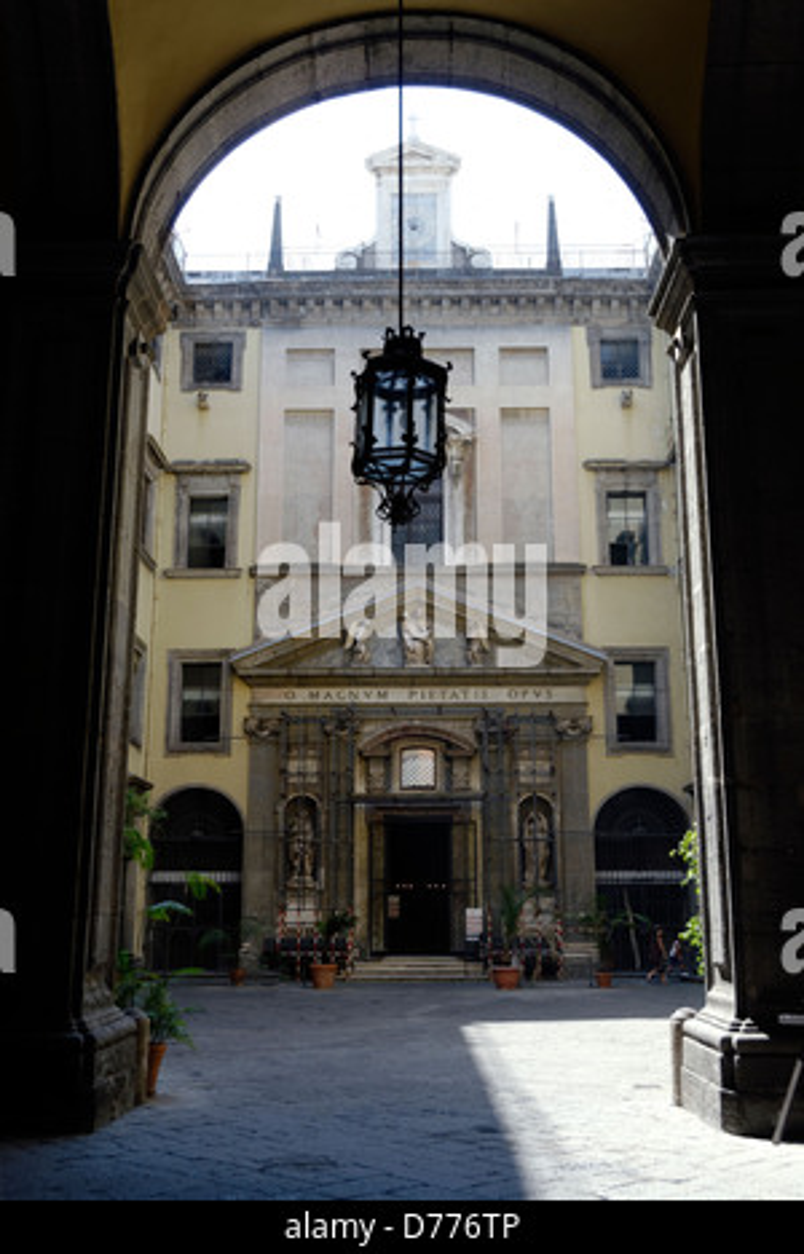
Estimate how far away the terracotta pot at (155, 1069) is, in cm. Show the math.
Edge pixels: (161, 1041), (149, 1098)
Actual size ≈ 38.7 cm
Size in pixels = √((161 − 149)² + (1098 − 1041)²) = 58 px
Focal length ≈ 1190 px
Depth = focal length × actual size / size in pixels = 1190 × 38.7 / 58 = 794.0 cm
